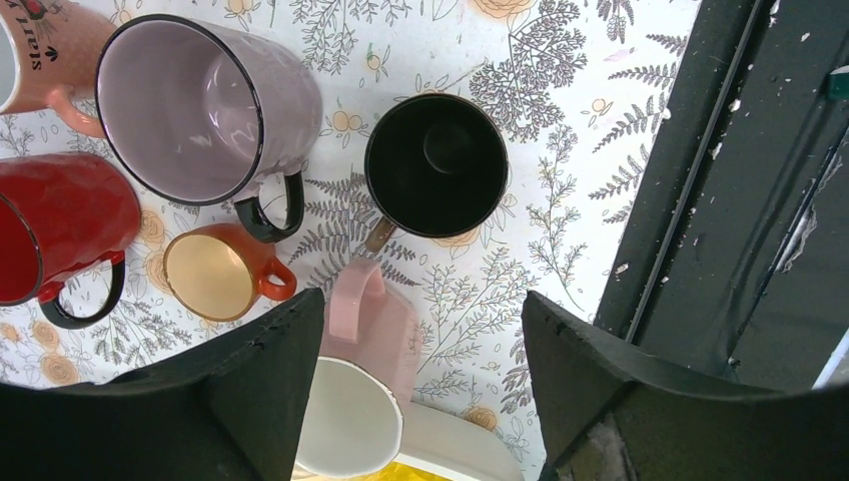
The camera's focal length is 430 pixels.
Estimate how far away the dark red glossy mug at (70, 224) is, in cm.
29.8
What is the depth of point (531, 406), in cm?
34.4
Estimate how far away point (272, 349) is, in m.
0.100
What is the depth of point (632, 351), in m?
0.092
